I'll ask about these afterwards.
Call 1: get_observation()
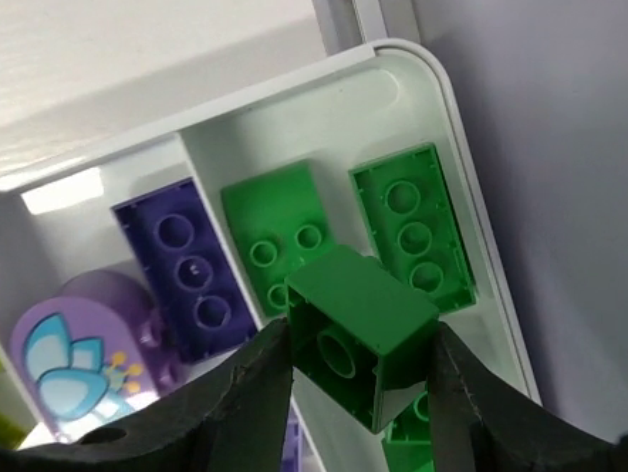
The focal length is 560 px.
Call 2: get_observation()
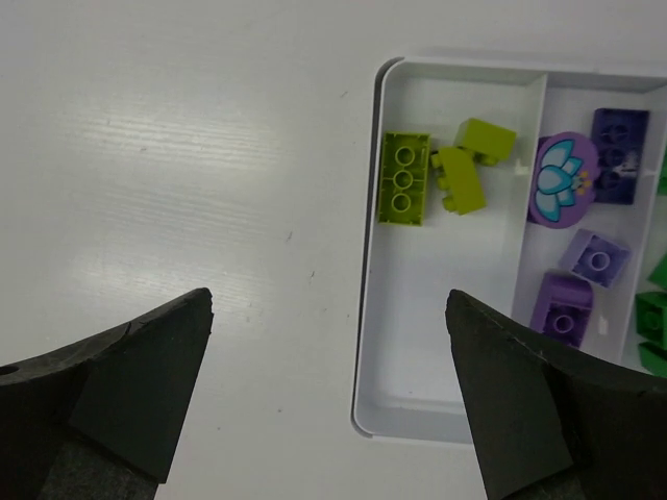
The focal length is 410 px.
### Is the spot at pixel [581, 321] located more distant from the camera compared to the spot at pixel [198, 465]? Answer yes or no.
no

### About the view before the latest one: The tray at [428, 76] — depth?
6.6 inches, roughly.

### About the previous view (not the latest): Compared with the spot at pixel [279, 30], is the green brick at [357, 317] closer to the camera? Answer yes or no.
yes

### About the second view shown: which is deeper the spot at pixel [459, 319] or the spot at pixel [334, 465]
Looks like the spot at pixel [334, 465].

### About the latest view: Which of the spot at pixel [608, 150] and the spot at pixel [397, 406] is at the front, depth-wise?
the spot at pixel [608, 150]

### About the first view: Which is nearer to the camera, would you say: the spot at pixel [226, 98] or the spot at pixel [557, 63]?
That would be the spot at pixel [557, 63].

